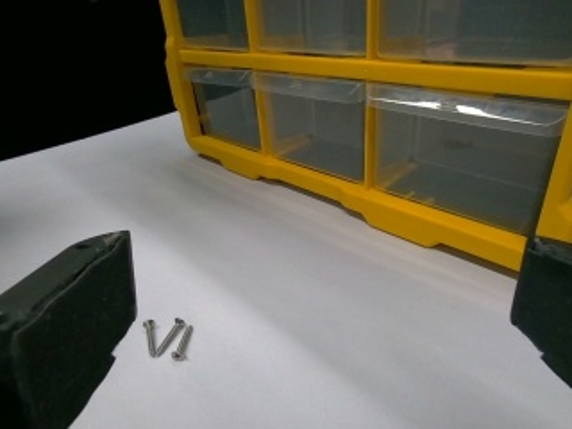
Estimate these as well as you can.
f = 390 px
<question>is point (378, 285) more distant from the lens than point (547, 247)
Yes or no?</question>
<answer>Yes.</answer>
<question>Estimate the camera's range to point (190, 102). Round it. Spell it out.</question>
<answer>Forty-four centimetres.</answer>
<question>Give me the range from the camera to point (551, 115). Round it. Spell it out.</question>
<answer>Nineteen centimetres.</answer>
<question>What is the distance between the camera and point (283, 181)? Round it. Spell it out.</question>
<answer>Thirty-nine centimetres.</answer>
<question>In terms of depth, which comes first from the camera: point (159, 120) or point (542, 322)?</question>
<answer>Point (542, 322).</answer>
